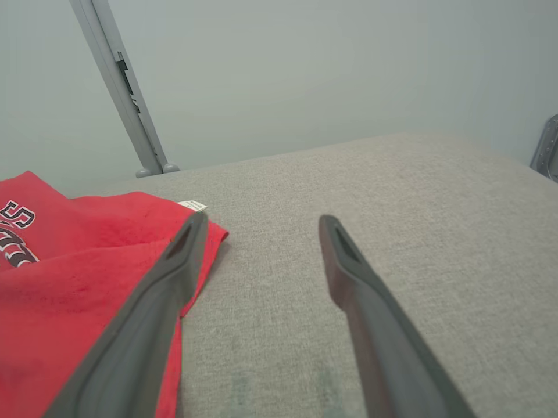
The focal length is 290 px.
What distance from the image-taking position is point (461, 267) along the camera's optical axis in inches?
8.21

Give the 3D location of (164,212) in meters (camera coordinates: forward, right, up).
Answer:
(0.255, -0.105, -0.003)

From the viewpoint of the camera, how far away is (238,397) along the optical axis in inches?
6.05

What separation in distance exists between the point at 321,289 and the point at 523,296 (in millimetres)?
130

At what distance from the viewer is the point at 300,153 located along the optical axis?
16.11 inches

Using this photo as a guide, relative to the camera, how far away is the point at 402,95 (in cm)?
65.2

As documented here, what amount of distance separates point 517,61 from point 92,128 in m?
0.965

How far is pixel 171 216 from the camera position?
250 mm

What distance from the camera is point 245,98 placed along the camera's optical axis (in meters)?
0.619

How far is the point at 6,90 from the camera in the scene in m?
0.547

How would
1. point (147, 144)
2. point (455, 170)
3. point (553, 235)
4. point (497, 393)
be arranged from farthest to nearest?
point (147, 144)
point (455, 170)
point (553, 235)
point (497, 393)

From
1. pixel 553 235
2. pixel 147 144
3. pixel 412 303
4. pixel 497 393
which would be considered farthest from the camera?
pixel 147 144

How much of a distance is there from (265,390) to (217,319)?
0.056 meters

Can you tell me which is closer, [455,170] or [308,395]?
[308,395]

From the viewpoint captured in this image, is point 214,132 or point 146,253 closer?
point 146,253

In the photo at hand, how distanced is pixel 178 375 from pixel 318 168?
10.33 inches

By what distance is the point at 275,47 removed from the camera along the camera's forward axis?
0.567m

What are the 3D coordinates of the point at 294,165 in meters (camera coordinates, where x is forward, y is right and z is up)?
(0.367, 0.020, 0.056)

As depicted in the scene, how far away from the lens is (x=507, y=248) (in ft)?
0.716

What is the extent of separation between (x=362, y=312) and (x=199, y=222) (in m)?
0.059

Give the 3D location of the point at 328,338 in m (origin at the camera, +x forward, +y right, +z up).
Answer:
(0.175, 0.030, -0.080)

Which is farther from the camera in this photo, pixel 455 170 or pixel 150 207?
pixel 455 170

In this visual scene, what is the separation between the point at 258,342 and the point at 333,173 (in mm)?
213
